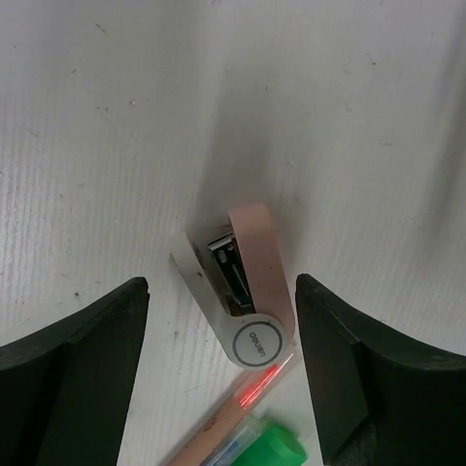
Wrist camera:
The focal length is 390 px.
What's the camera depth reading for the small pink-and-white plastic stapler at (x=245, y=288)?
158mm.
